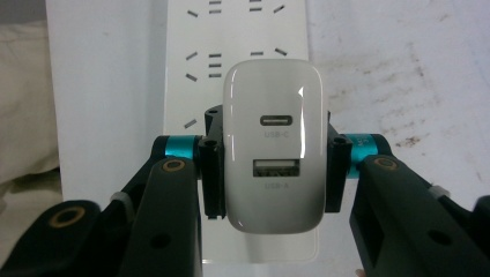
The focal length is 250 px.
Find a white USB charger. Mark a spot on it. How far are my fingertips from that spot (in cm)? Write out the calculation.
Where the fingertips would meet: at (264, 157), depth ≈ 11.2 cm
White USB charger: at (274, 151), depth ≈ 8.6 cm
Forward = object depth − fingertip depth = 8.6 − 11.2 = -2.6 cm
Right of the fingertips ≈ 0.1 cm
Down from the fingertips ≈ -0.4 cm
Distance = √(forward² + right² + down²) = √((-2.6)² + 0.1² + (-0.4)²) = 2.6 cm
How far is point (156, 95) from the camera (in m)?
0.181
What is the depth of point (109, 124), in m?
0.180
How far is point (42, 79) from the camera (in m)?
0.295
